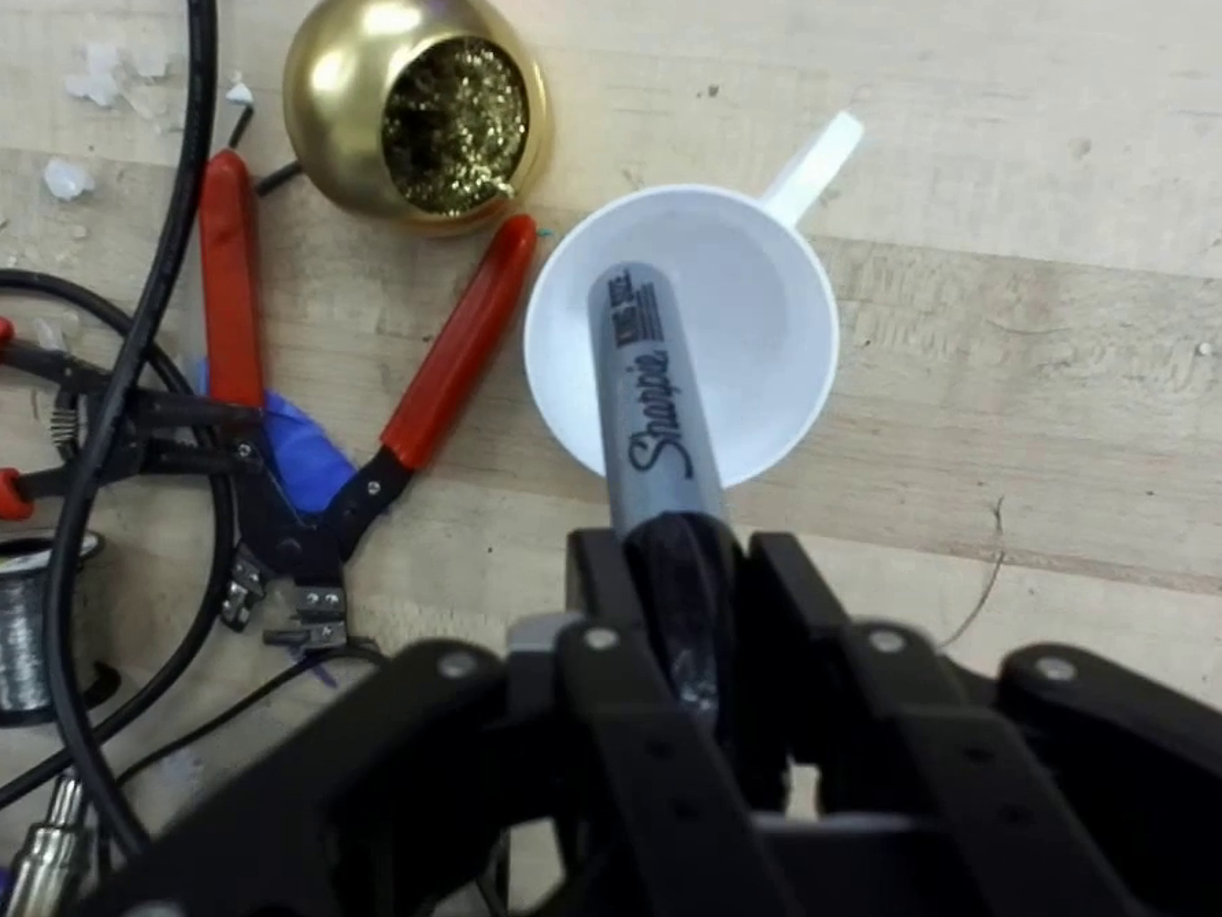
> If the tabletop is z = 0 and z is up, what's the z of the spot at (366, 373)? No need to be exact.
0 inches
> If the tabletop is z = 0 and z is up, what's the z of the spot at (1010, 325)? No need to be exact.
0 inches
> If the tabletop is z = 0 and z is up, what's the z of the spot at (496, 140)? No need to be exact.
2 inches
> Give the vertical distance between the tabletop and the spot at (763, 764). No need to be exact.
7 inches
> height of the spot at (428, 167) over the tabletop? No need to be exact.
2 inches
